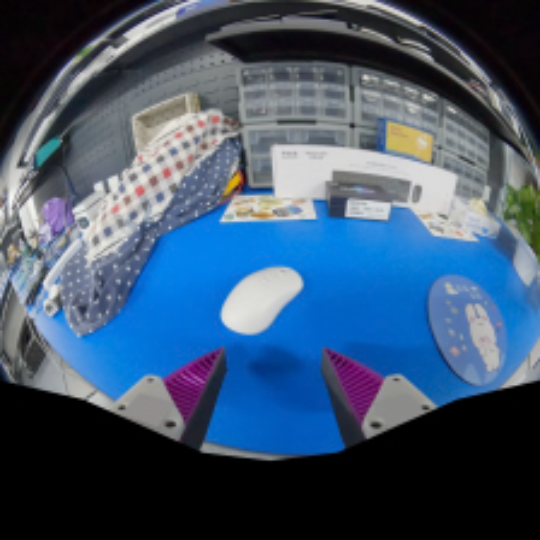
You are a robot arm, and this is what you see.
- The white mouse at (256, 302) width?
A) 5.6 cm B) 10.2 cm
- A)
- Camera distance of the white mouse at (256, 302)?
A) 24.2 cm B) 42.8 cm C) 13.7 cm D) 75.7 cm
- A)
